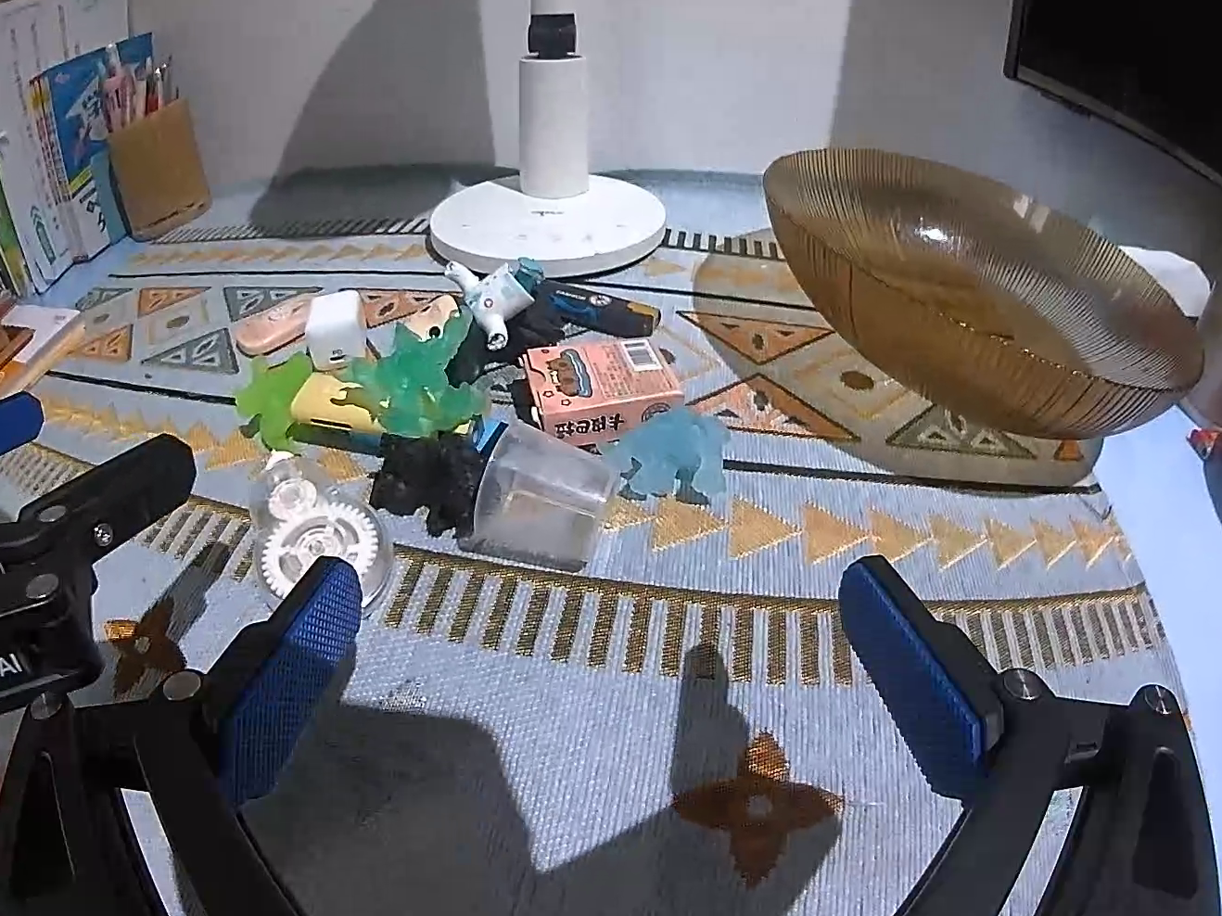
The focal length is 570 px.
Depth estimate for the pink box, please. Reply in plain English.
Maybe 21.5 cm.
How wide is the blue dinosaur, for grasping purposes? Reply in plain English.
Roughly 4.3 cm.
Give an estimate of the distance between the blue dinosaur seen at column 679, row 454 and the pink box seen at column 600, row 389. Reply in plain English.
They're about 4.0 cm apart.
